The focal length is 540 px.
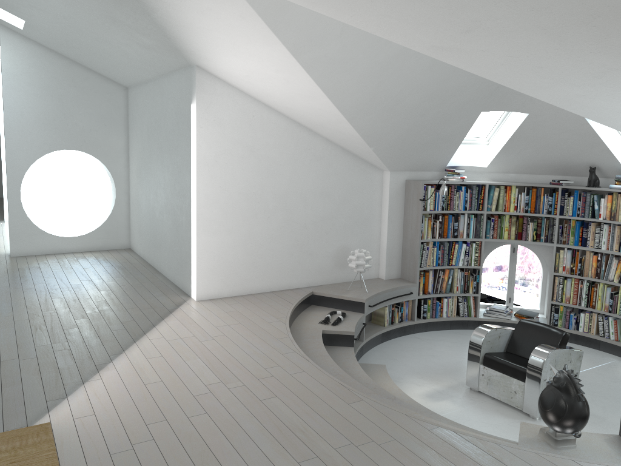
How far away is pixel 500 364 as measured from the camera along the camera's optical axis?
531cm

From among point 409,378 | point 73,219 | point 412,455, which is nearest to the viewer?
point 412,455

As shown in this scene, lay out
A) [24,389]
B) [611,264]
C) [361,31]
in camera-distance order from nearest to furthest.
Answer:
[24,389]
[361,31]
[611,264]

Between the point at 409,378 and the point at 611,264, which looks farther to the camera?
the point at 611,264

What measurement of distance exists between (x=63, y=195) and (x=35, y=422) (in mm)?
9517

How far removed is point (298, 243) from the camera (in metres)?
6.71

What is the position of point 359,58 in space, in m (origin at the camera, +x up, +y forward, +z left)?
(1.37, 4.67, -0.43)

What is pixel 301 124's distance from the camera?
21.4ft

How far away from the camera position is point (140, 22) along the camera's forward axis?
5074mm

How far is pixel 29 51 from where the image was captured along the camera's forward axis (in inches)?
309

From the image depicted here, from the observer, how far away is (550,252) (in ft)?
24.4

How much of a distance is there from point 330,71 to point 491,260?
19.4 m

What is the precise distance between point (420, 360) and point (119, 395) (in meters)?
3.70

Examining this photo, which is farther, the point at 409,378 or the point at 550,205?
the point at 550,205

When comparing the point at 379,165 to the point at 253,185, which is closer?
the point at 253,185

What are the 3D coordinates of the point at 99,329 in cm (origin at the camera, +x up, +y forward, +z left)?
(-107, 513, 202)

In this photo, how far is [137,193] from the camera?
8366mm

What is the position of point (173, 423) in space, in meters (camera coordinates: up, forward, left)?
(-1.33, 3.46, 0.88)

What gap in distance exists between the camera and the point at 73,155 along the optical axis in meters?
12.0

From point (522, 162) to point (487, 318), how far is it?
2192 mm

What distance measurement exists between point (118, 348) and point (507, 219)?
205 inches

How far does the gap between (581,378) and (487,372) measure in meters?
1.37

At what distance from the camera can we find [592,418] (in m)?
5.09
